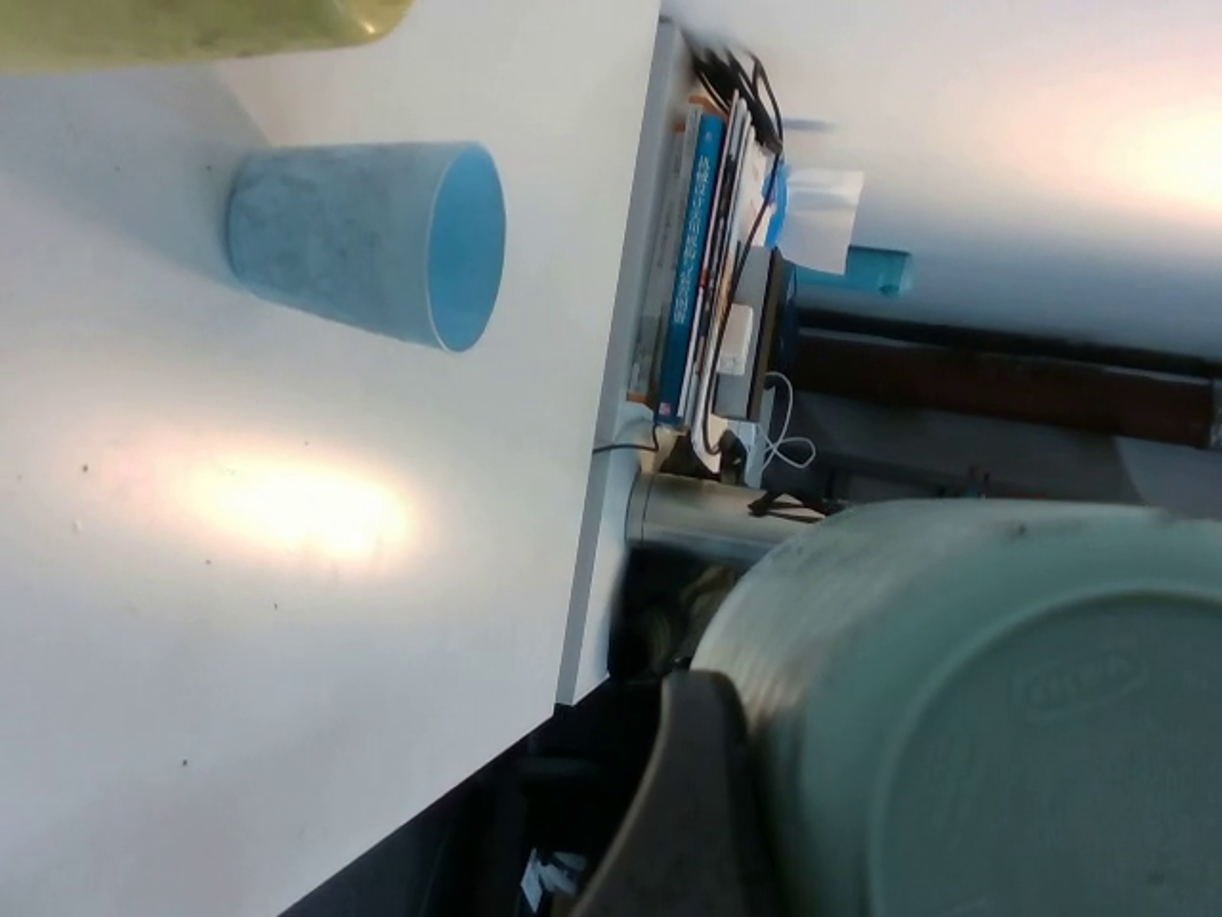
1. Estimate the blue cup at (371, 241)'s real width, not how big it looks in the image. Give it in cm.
Just about 6.5 cm.
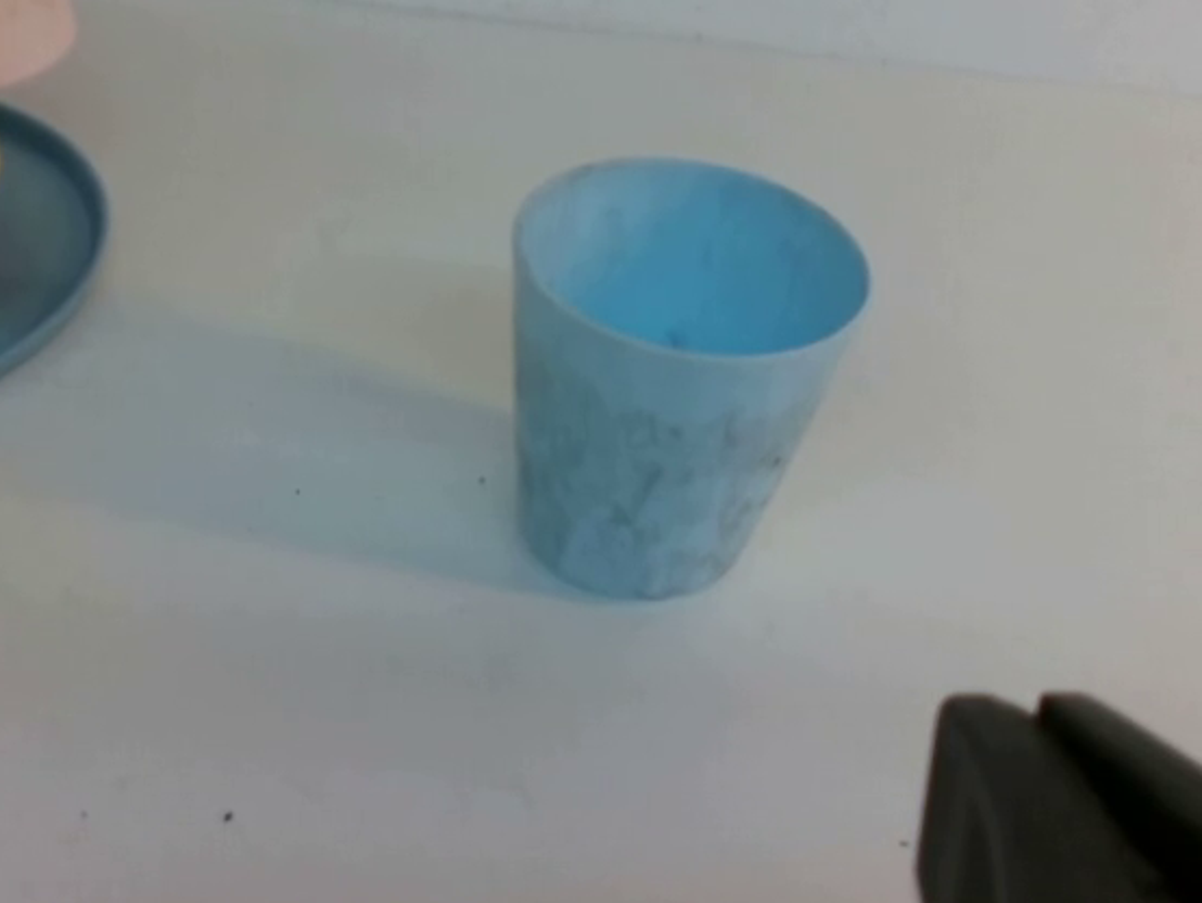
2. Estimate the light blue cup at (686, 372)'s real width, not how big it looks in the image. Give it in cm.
Just about 6.9 cm.
